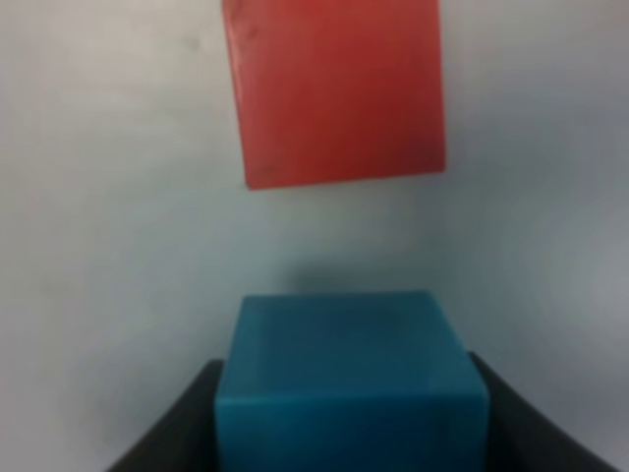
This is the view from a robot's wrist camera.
What distance is the point at (385, 36) from the camera at?
[1] 8.2 cm [2] 11.6 cm

2

How much greater is the camera distance to the point at (482, 177) than to the point at (294, 53)?
[1] 7.5 cm [2] 4.5 cm [3] 12.4 cm [4] 2.7 cm

2

What's the range from the camera to the point at (404, 196)?
[1] 15.8 cm [2] 10.5 cm

1

What depth would a depth sensor at the camera report for the point at (320, 418)?
[1] 5.0 cm [2] 9.2 cm [3] 1.5 cm [4] 2.8 cm

2

If I'm looking through this camera, how far away is the point at (258, 432)?
[1] 21.4 cm [2] 14.0 cm [3] 9.2 cm

3

please estimate depth for the point at (251, 285)
[1] 16.1 cm [2] 23.2 cm [3] 33.5 cm

1

